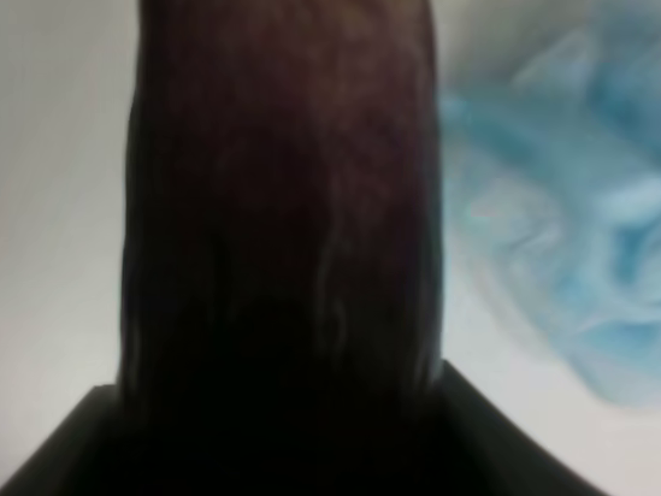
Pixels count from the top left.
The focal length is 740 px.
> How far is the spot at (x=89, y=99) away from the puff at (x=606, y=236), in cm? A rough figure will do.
It comes to 17 cm.
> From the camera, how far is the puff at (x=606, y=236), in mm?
About 202 mm from the camera.
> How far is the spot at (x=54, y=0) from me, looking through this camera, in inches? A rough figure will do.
Looks like 9 in.
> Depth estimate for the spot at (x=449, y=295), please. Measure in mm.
Its depth is about 307 mm.
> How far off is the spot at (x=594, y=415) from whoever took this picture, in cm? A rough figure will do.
Close to 34 cm.
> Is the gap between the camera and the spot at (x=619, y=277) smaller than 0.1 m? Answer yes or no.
No
